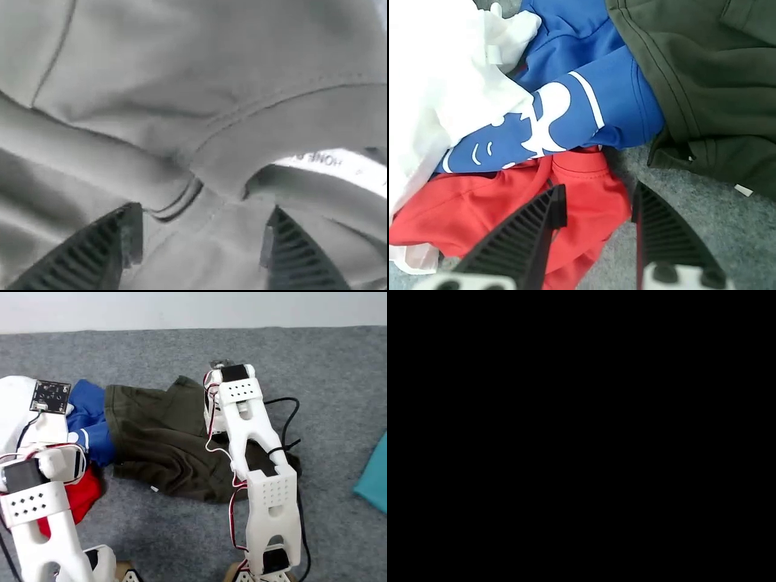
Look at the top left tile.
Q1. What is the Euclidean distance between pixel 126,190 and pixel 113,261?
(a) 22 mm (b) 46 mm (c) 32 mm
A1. c

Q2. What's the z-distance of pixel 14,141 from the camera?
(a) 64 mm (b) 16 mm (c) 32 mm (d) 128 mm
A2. d

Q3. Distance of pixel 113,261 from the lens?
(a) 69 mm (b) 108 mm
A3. b

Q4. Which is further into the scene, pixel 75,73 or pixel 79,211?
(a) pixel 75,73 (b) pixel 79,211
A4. b

